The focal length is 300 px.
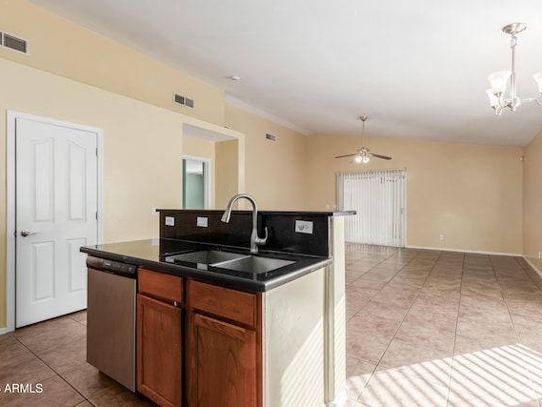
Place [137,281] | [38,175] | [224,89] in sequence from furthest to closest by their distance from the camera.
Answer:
[224,89]
[38,175]
[137,281]

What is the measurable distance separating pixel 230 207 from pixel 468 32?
2388 millimetres

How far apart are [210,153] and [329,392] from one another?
5.11 metres

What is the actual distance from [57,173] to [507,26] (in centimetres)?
428

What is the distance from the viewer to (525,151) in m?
6.18

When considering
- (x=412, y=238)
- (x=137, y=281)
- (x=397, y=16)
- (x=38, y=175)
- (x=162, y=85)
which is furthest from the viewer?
(x=412, y=238)

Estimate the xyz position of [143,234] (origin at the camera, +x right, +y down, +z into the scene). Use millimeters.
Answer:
(-1725, 427, 4097)

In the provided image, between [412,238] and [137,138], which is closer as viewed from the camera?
[137,138]

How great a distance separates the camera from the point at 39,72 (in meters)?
3.13

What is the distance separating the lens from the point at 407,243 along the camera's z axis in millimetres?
7834

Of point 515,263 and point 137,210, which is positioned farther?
point 515,263

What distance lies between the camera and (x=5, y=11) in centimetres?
312

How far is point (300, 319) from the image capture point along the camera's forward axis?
59.4 inches

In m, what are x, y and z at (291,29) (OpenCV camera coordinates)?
(0.20, -1.71, 2.93)

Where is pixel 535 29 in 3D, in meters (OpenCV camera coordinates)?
(1.99, -1.31, 2.18)

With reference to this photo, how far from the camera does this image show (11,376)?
7.09 feet

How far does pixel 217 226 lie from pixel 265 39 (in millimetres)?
2221

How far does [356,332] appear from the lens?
285 centimetres

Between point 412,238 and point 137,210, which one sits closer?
point 137,210

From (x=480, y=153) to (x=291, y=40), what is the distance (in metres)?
5.95

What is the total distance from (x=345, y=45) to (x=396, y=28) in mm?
591

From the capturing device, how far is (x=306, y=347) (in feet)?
5.09

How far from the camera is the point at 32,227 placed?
3.04 metres
